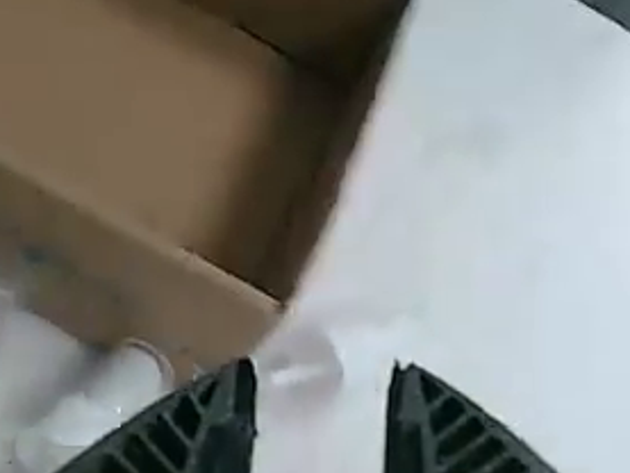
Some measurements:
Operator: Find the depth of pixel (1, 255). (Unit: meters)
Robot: ~0.301 meters.
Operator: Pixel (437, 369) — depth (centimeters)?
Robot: ~37.6 centimeters.
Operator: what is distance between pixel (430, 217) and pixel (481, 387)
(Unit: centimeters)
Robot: ~8.2 centimeters.
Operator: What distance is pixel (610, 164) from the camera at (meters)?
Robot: ~0.513 meters.
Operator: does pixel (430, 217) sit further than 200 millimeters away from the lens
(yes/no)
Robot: Yes.
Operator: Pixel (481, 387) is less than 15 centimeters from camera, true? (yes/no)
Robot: No.
